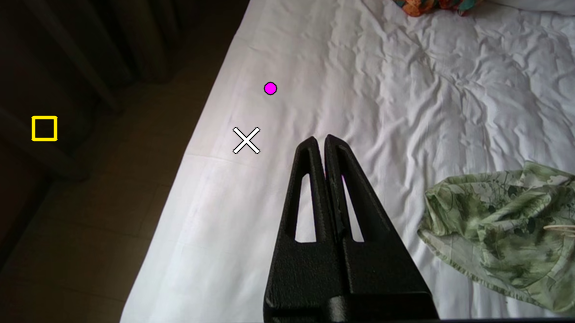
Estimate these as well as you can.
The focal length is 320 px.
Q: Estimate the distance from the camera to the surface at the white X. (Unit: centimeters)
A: 61.8 cm
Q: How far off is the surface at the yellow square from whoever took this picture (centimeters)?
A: 118.1 cm
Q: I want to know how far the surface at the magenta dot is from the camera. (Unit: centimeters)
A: 67.8 cm
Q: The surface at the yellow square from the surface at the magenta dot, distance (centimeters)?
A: 101.4 cm
